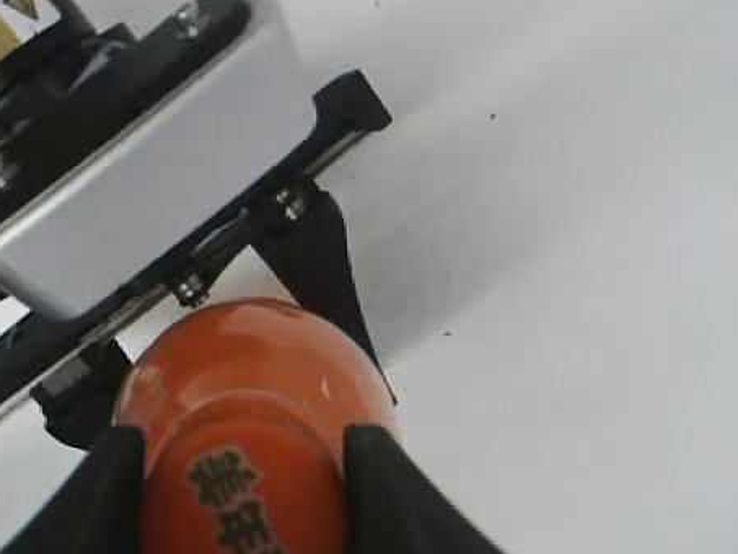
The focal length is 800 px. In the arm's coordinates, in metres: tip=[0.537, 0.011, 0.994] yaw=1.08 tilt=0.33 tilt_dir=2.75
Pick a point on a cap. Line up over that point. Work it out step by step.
Cap: pixel (243, 520)
Where the gripper would land: (246, 487)
Gap right in the picture ~ 0.000 m
Gap up in the picture ~ 0.001 m
Picture right, in the arm's axes = (cos(yaw), sin(yaw)) = (cos(1.08), sin(1.08)) = (0.471, 0.882)
Picture up, in the arm's axes = (-sin(yaw), cos(yaw)) = (-0.882, 0.471)
Move = gap right * picture right + gap up * picture up = 0.000 * (0.471, 0.882) + 0.001 * (-0.882, 0.471) = (-0.001, 0.000) m
Goal = tip + move = (0.537, 0.011) + (-0.001, 0.000) = (0.536, 0.011) m
Distance to move = sqrt((-0.001)**2 + 0.000**2) = 0.001 m
Lined up to begin with (within 0.02 m)? 0.001 < 0.02, so yes
